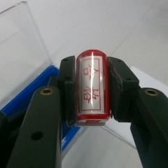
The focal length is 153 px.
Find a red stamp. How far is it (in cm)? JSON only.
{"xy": [92, 85], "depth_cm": 10.0}
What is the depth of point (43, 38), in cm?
25.4
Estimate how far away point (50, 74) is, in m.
0.202
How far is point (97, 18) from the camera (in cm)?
29.5
